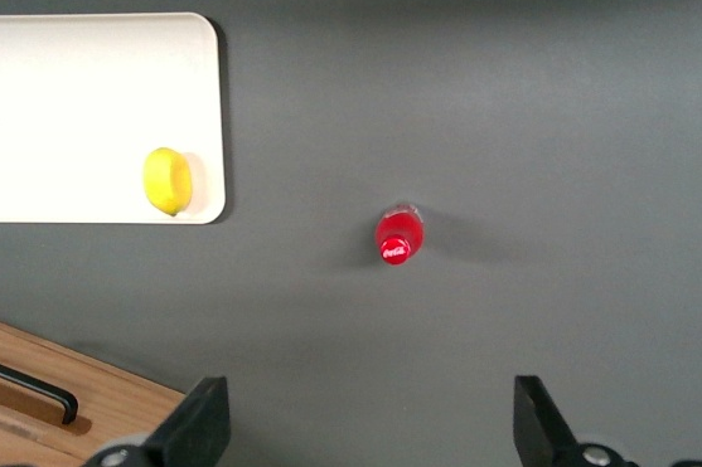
In the picture, is moving to the lemon at (168, 176) from the centre a move away from or towards the left edge?
Answer: Towards.
In image pixels, stepping by dx = x of the bottle at (400, 229) minus x of the lemon at (168, 176) moves you which way, left or right?
Answer: Right.
